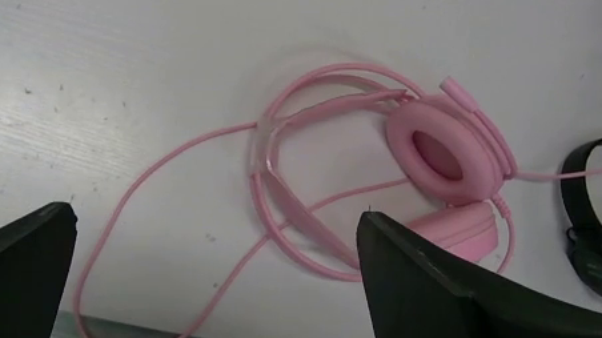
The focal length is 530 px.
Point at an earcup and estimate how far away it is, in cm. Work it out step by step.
Location: (434, 144)
Opposite edges: (403, 103), (478, 200)
Apparent span = √((478 - 403)² + (200 - 103)²) = 123 px
True span ≈ 10.0 cm
Depth = focal length · true span / apparent span = 530 · 10.0 / 123 = 43.1 cm
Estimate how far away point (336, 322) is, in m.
0.472
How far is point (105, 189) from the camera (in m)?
0.427
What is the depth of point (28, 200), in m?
0.411
